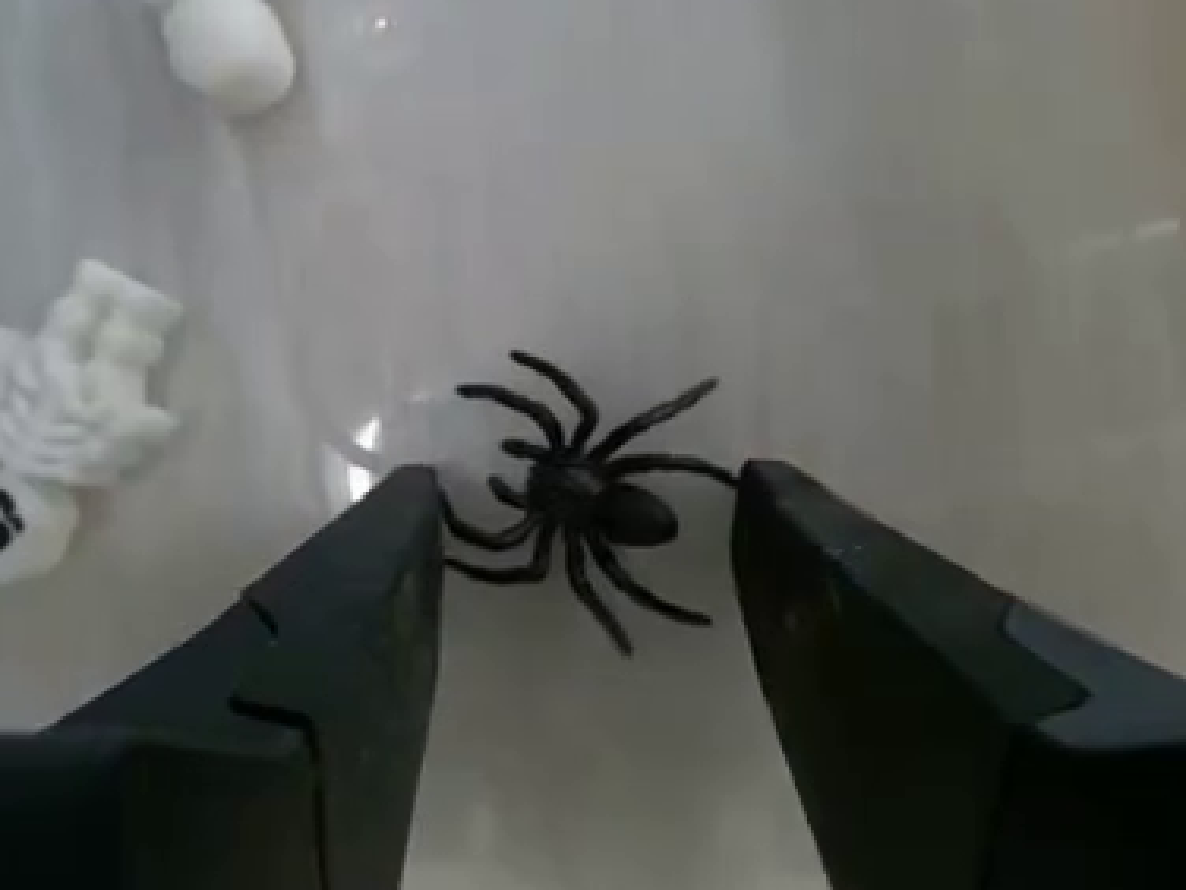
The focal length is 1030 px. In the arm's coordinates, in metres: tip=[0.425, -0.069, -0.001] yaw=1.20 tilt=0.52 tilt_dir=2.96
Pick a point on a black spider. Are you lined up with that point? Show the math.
Black spider: pixel (581, 490)
Spot straight below the gripper: (613, 528)
Error right in the picture: about -0.003 m
Error up in the picture: about 0.004 m
Picture right, in the arm's axes = (cos(yaw), sin(yaw)) = (cos(1.20), sin(1.20)) = (0.362, 0.932)
Picture up, in the arm's axes = (-sin(yaw), cos(yaw)) = (-0.932, 0.362)
Move = error right * picture right + error up * picture up = -0.003 * (0.362, 0.932) + 0.004 * (-0.932, 0.362) = (-0.005, -0.001) m
New position = tip + move = (0.425, -0.069) + (-0.005, -0.001) = (0.420, -0.070) m
Length of the move = sqrt((-0.005)^2 + (-0.001)^2) = 0.005 m
Lined up (within 0.02 m)? 0.005 < 0.02, so yes
